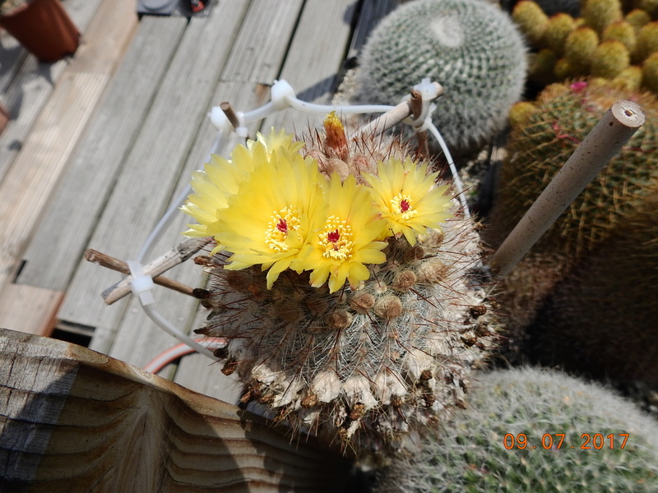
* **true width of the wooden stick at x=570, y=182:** 1.2 centimetres
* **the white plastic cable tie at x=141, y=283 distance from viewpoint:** 26.7 centimetres
